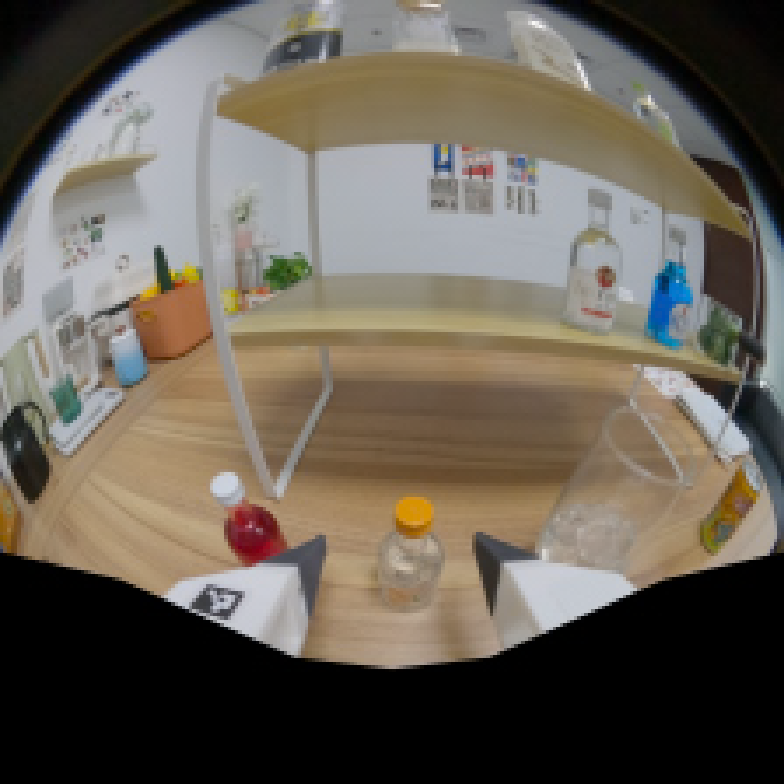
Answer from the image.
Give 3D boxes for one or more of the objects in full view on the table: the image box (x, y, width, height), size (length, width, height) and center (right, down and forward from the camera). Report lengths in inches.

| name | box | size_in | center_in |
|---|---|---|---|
| clear bottle with orange cap | [378, 497, 66, 115] | [1.3, 1.2, 3.8] | [0.4, 4.0, 5.8] |

